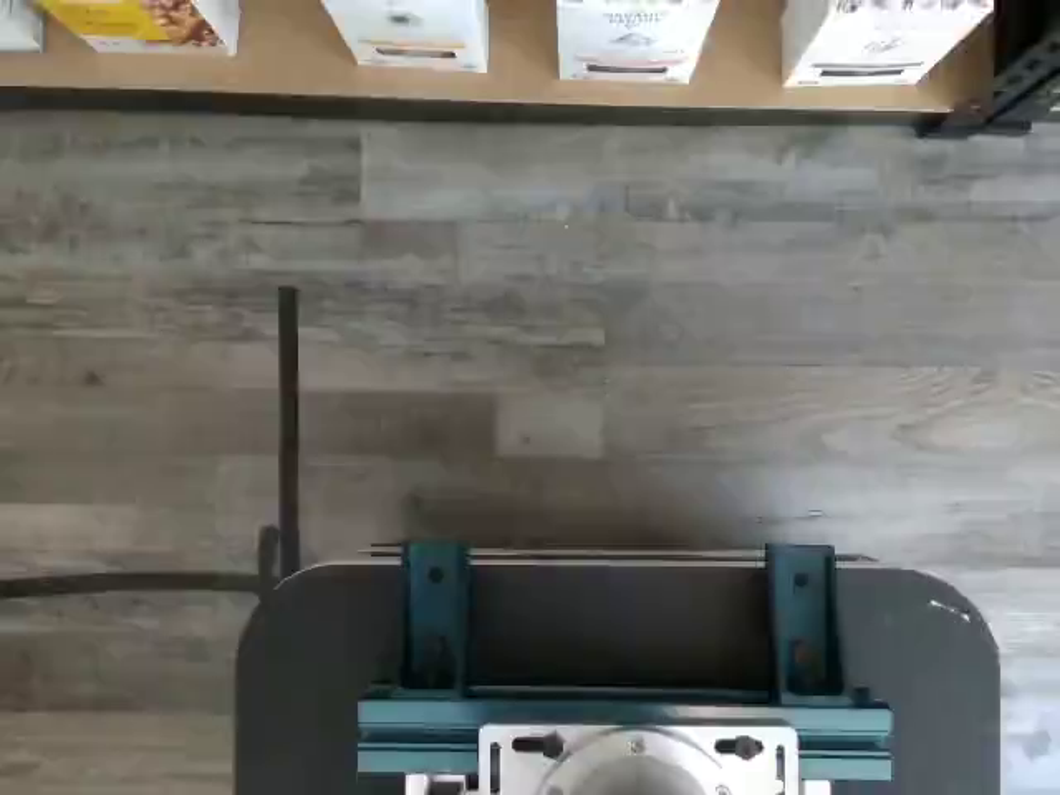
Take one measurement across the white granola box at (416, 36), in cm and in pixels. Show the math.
Actual size ≈ 12.2 cm
Edges: (343, 36), (487, 36)
Size in pixels = 487 - 343 = 144 px
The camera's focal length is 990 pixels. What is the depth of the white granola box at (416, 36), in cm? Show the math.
Distance = focal length · actual size / size in pixels = 990 · 12.2 / 144 = 83.9 cm
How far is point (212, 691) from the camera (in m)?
0.990
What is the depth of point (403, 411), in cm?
99.1
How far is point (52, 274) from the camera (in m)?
1.002
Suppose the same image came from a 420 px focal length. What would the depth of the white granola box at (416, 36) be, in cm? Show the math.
Distance = focal length · actual size / size in pixels = 420 · 12.2 / 144 = 35.6 cm
